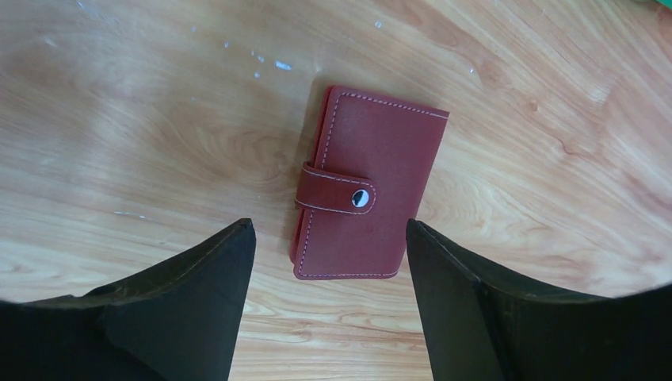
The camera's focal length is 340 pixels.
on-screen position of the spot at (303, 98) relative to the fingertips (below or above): above
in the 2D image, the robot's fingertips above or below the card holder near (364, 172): below
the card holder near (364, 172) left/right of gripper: right
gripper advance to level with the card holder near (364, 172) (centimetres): 4
